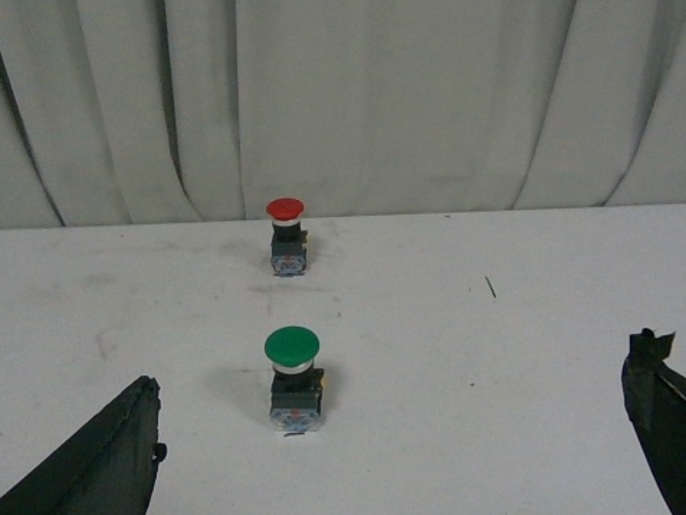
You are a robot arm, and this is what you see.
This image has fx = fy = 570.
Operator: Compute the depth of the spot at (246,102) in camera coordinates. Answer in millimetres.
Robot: about 606 millimetres
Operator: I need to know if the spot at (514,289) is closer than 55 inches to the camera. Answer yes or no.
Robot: yes
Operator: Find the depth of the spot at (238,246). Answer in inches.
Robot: about 26.0 inches
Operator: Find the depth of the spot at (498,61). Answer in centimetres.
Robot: about 60.2 centimetres
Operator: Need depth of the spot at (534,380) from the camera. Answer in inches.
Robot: about 18.7 inches
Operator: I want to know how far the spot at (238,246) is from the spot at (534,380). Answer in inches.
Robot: about 13.9 inches
